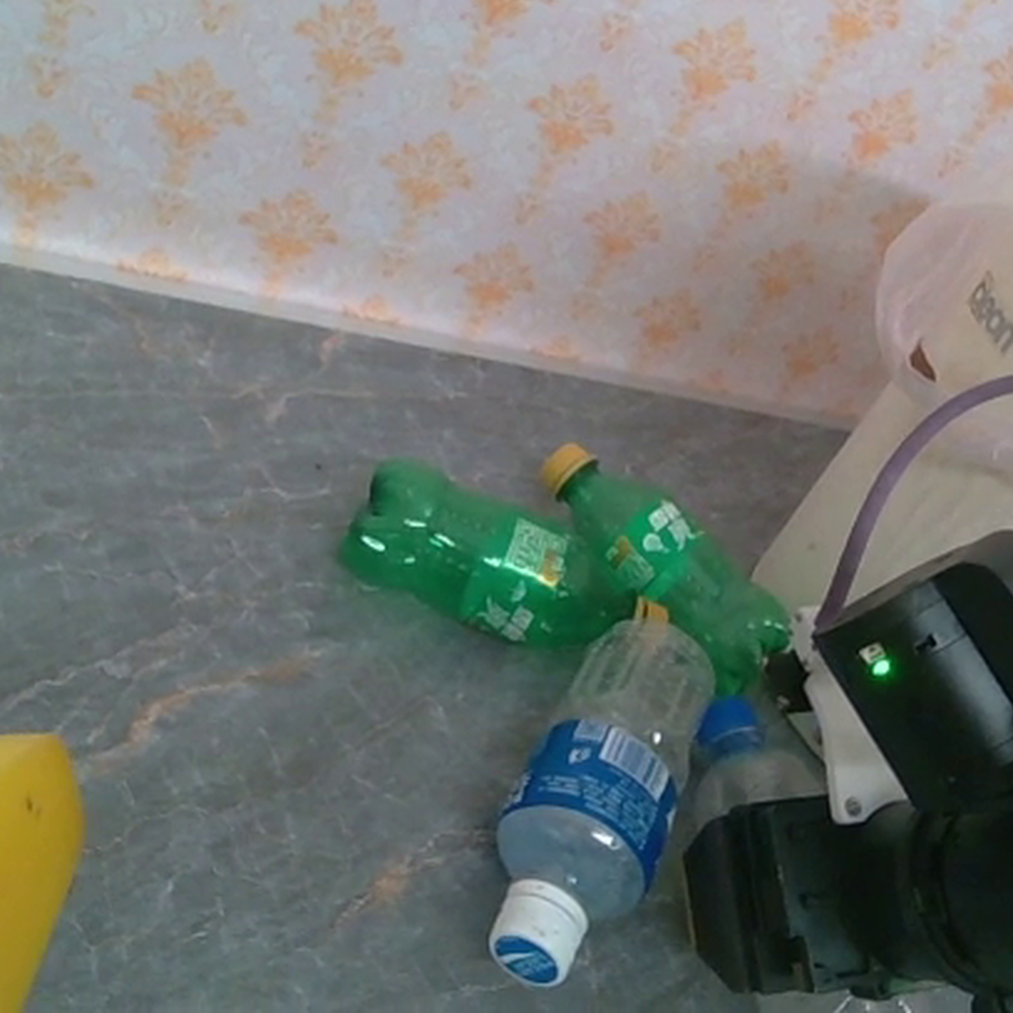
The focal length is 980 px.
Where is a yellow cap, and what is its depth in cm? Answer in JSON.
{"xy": [567, 460], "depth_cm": 54.5}
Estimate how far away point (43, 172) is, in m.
0.544
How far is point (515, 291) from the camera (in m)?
0.683
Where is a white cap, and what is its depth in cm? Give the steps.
Location: (540, 924)
Opposite edges: (499, 916), (574, 950)
Size in the image = √((574 - 499)² + (950 - 916)²) = 82 px
Actual size ≈ 2.8 cm
Distance from the camera = focal length · actual size / size in the image = 980 · 2.8 / 82 = 33.5 cm
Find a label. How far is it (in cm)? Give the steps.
Location: (594, 770)
Opposite edges: (533, 758), (671, 825)
Size in the image = √((671 - 533)² + (825 - 758)²) = 153 px
Actual size ≈ 6.0 cm
Distance from the camera = focal length · actual size / size in the image = 980 · 6.0 / 153 = 38.4 cm
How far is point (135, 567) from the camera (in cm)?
42.7
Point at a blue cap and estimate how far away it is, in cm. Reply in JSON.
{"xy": [728, 716], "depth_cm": 46.1}
